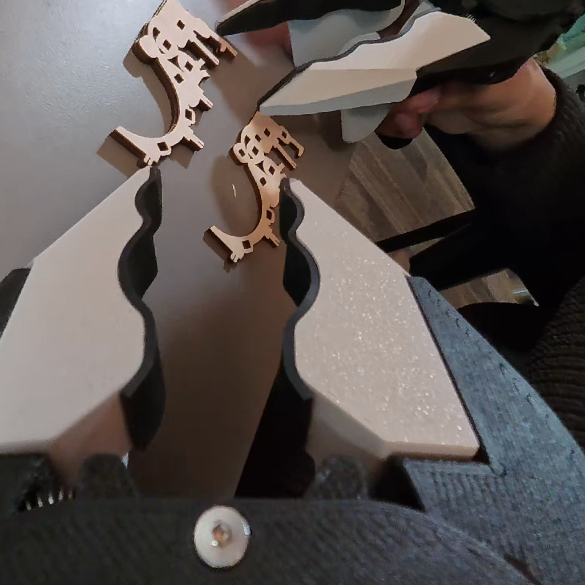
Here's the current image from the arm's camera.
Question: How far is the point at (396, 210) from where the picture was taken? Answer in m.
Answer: 2.071 meters

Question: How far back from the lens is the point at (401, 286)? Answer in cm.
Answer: 9.5 centimeters

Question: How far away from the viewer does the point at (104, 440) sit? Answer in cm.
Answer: 6.7 centimeters

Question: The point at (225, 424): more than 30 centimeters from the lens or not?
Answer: nope

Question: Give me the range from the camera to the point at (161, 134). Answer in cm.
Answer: 16.1 centimeters

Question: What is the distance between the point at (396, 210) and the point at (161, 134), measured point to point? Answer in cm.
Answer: 199.8 centimeters

